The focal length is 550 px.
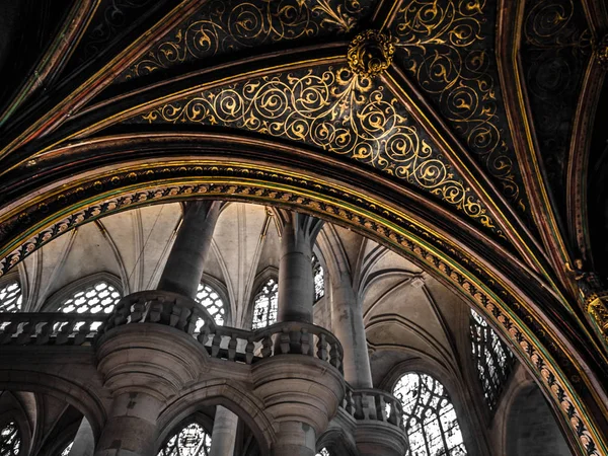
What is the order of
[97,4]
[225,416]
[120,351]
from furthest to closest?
1. [225,416]
2. [120,351]
3. [97,4]

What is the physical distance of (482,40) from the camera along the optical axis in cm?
731

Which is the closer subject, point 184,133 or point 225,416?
point 184,133

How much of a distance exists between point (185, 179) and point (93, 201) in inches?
46.3

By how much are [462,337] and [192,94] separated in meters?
9.87

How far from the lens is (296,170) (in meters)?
7.52

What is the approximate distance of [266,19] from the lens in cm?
705

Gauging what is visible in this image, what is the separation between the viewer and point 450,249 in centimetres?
738

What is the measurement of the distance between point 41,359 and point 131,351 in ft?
6.71

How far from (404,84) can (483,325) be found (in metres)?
7.42

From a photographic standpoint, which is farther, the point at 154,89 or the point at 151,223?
the point at 151,223

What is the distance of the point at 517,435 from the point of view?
36.3 feet

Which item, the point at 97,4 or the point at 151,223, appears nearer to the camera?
the point at 97,4

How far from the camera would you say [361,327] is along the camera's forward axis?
11148 mm

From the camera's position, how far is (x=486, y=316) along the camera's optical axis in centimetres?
700

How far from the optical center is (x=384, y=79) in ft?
24.6

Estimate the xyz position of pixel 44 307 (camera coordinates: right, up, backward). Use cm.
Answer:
(-689, -211, -1467)

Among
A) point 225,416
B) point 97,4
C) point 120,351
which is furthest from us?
point 225,416

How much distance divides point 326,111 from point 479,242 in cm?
273

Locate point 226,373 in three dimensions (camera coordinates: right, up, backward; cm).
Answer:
(-110, -207, -789)

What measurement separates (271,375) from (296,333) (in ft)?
2.63

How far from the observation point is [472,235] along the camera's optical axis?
7406 millimetres

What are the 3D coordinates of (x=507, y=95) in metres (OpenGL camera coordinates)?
(2.73, 1.78, -7.45)
